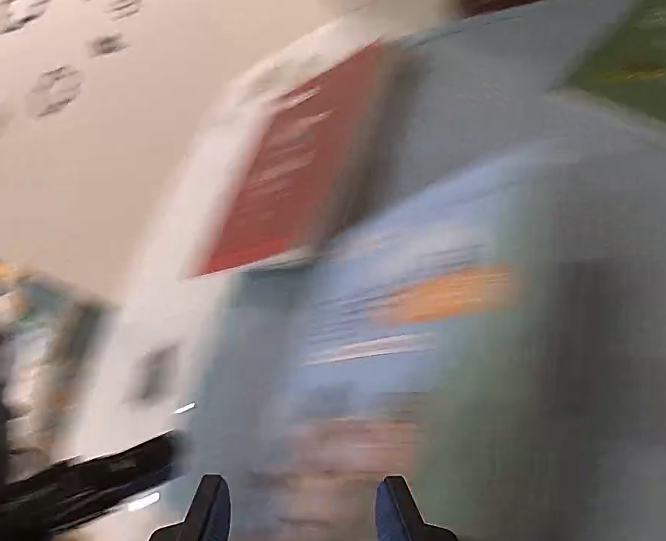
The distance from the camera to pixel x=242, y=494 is 26.4 cm.
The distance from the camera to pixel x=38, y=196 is 131.2 cm.
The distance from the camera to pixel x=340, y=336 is 27.3 cm.
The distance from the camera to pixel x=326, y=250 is 31.8 cm.
